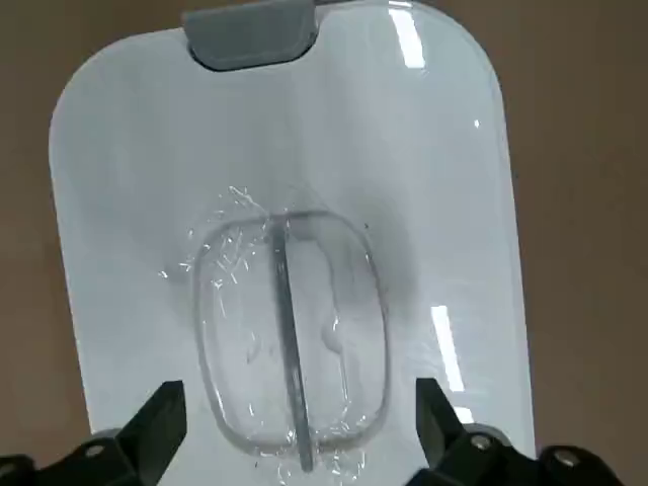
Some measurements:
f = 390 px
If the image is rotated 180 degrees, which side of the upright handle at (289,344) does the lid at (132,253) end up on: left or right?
right
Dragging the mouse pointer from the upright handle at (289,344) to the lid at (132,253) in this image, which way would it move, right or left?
left
